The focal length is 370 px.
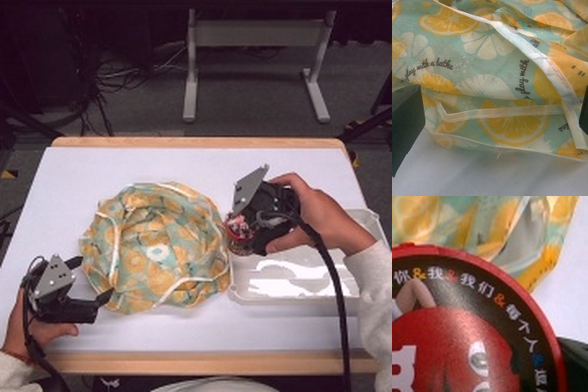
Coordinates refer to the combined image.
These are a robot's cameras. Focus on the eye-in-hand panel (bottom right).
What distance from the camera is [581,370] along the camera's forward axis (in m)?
0.087

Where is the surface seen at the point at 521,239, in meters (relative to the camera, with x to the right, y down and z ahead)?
(0.018, -0.034, 0.256)

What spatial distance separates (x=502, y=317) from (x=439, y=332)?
15 mm

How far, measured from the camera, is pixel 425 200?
0.240 metres

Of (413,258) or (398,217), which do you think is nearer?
(413,258)

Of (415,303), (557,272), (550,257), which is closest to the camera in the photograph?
(415,303)

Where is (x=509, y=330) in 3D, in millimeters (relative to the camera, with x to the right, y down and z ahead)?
(4, 8, 87)

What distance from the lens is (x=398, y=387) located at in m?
0.076

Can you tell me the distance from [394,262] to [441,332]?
1.8 cm

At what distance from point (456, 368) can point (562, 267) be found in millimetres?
237

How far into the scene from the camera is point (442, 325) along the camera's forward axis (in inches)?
3.20

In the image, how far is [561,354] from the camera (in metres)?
0.091

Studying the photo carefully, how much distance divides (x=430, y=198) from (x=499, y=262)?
5.9cm

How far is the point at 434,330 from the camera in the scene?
81mm

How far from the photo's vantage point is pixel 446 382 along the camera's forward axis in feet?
0.261

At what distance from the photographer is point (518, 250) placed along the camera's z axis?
250mm

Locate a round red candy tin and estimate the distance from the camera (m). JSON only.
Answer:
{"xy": [427, 387], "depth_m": 0.078}

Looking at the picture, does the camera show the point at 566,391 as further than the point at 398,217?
No
